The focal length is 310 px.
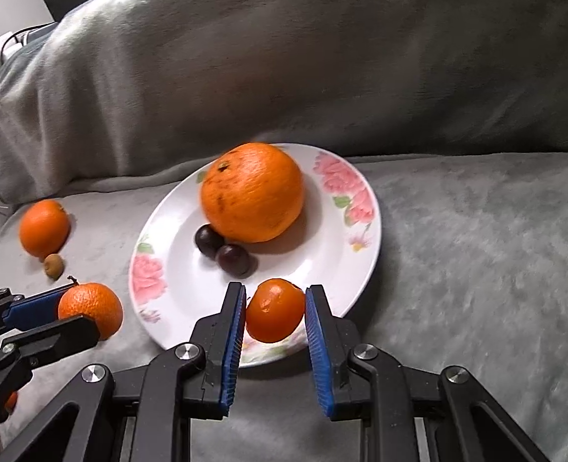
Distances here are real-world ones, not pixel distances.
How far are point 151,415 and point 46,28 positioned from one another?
0.476 metres

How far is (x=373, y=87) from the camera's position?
207 mm

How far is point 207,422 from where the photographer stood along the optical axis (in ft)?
0.507

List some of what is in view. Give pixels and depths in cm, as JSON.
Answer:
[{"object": "small orange fruit", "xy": [275, 310], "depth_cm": 11.8}, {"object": "small brown fruit", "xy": [53, 266], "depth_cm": 26.6}, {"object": "white floral plate", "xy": [170, 295], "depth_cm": 20.1}, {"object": "stemmed mandarin", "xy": [92, 307], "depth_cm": 13.0}]

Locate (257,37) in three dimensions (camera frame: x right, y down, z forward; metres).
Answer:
(-0.018, -0.137, 0.187)

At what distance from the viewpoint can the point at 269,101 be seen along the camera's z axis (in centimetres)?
23.5

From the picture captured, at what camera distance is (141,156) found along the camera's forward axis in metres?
0.304

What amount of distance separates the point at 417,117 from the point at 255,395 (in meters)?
0.229

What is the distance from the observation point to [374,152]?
0.254 metres

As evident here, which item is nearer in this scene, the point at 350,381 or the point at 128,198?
the point at 350,381

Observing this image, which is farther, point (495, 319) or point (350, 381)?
point (495, 319)

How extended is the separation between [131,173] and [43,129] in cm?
13.1

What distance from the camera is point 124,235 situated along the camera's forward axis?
28.0 cm

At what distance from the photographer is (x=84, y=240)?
298 mm

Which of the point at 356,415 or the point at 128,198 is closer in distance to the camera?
the point at 356,415

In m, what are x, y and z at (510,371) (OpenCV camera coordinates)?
(0.126, 0.080, 0.124)

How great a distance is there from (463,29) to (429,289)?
17.6cm

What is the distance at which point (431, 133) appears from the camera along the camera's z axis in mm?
225
